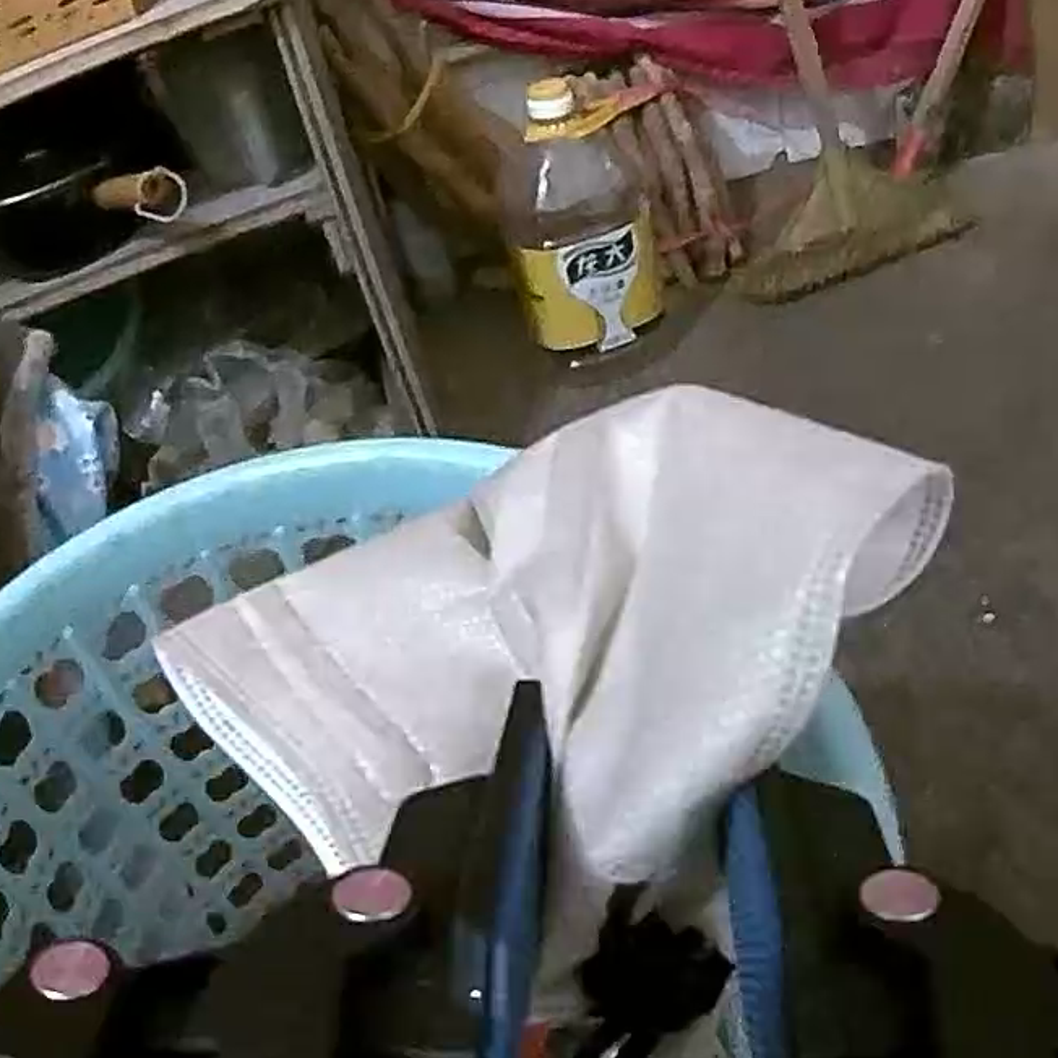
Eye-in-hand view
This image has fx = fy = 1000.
Operator: Please tell me the depth of the light blue basket as seen from the camera. Use a full sentence.
Robot: The light blue basket sits 237 mm from the camera.
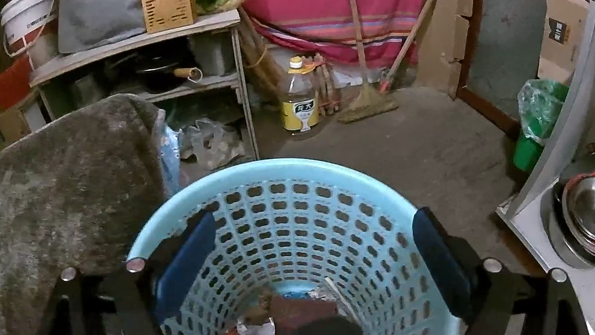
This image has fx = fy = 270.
Operator: Please tell me the depth of the light blue basket as seen from the camera. Use a full sentence.
Robot: The light blue basket sits 293 mm from the camera.
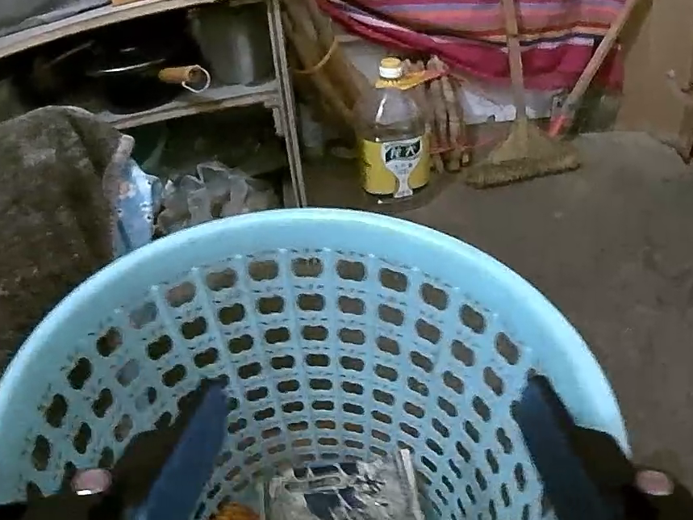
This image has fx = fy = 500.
Operator: Please tell me the depth of the broom seen at <528, 154> as seen from the camera. Use a full sentence.
Robot: The broom seen at <528, 154> sits 1204 mm from the camera.
